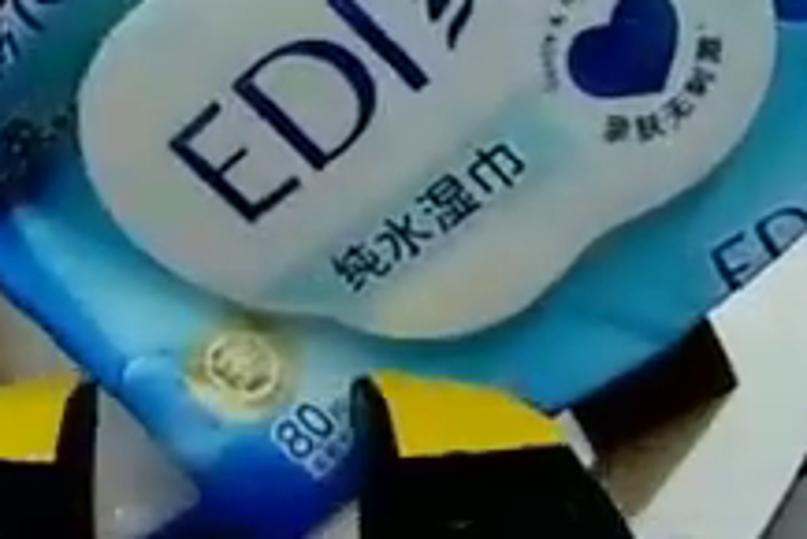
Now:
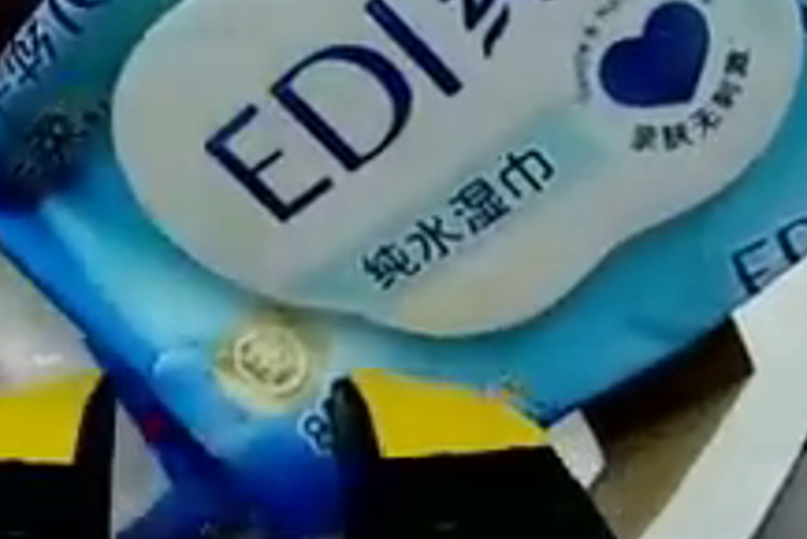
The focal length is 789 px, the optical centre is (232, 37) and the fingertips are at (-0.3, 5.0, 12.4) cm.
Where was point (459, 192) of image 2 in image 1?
[427, 189]
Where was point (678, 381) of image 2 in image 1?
[660, 389]
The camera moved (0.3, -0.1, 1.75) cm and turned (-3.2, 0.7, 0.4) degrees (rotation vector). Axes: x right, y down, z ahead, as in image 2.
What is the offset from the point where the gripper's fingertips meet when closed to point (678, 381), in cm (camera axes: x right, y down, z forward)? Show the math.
Same point in image 1: (660, 389)
Lens distortion: too large to triangulate
Estimated depth ≈ 15.7 cm
Right of the camera ≈ 10.9 cm
Down from the camera ≈ 8.4 cm
From the fingertips = (right, down, depth) - fingertips = (10.9, 8.4, 15.7) - (-0.3, 5.0, 12.4) = (11.2, 3.4, 3.3) cm
If I closed now, would that point be between the fingertips? no
